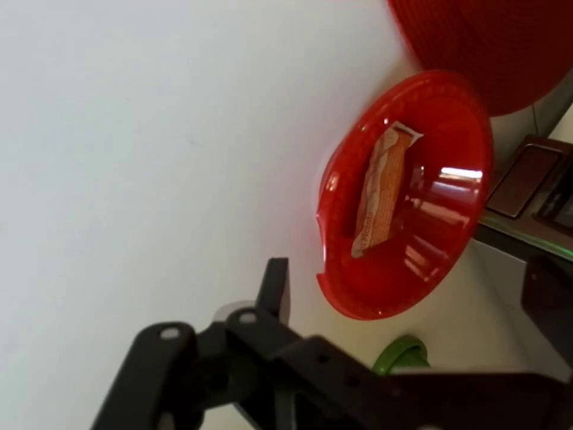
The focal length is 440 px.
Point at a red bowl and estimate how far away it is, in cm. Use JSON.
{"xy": [375, 284], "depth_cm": 28.6}
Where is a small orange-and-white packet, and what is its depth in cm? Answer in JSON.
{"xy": [383, 180], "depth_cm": 27.4}
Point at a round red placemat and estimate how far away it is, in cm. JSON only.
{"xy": [513, 42], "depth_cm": 32.3}
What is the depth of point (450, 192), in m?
0.293
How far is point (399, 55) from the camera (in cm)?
25.8
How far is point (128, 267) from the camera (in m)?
0.200
